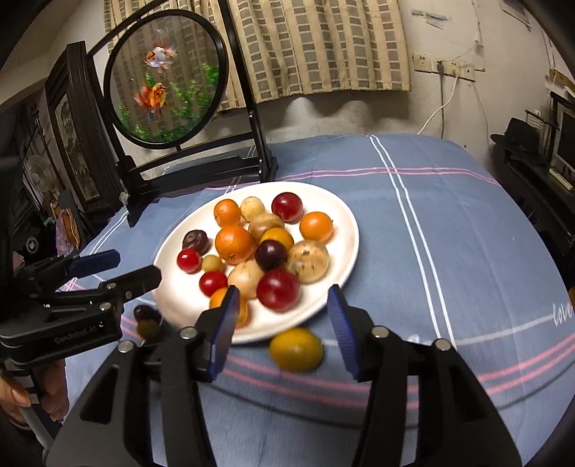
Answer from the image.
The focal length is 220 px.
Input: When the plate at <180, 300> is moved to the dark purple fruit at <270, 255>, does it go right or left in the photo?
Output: right
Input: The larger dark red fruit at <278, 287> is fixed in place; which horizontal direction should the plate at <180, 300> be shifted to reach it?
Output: right
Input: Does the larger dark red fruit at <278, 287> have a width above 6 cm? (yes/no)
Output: no
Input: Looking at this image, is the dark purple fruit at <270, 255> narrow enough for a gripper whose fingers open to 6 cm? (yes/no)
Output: yes
